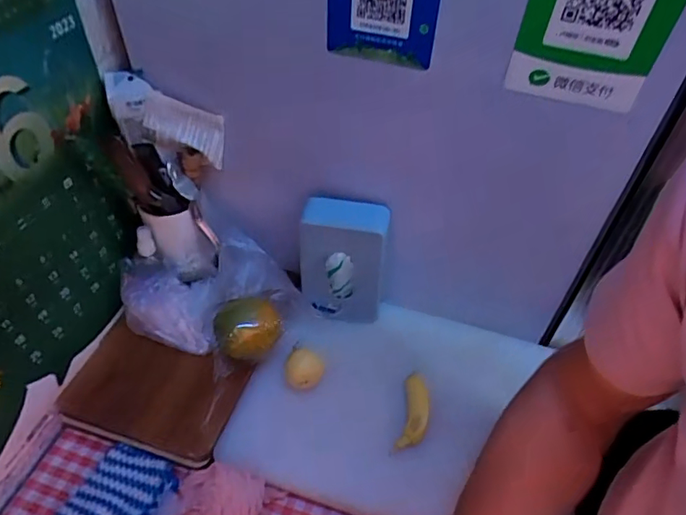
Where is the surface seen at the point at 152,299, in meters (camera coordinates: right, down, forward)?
(-0.260, 0.058, 0.704)

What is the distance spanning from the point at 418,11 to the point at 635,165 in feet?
0.902

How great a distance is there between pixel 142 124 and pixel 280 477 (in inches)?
19.11

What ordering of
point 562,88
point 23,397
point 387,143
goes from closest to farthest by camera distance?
point 562,88 → point 23,397 → point 387,143

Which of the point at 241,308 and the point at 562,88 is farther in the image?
the point at 241,308

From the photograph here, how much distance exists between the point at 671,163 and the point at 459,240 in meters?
0.304

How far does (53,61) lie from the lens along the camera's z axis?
0.576 meters

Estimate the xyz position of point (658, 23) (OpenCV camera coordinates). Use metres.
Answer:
(0.263, -0.195, 0.428)

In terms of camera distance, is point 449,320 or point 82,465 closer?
point 82,465

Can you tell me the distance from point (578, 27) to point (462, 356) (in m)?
0.454

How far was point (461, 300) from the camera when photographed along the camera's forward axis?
2.527 ft

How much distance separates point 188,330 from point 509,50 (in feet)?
1.803

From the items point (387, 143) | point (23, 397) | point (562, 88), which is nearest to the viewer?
point (562, 88)

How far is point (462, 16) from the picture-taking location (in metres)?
0.519

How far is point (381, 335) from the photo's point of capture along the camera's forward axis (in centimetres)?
76.6

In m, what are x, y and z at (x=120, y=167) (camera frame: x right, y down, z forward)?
(-0.270, -0.109, 0.623)

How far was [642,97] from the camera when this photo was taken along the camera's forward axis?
475mm

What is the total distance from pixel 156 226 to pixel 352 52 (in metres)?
0.363

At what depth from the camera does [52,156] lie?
0.608 m

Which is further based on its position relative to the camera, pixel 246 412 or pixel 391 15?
pixel 246 412

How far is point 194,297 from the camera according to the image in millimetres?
722

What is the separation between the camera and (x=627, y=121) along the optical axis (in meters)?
0.501

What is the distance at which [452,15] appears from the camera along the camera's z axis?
50.2cm
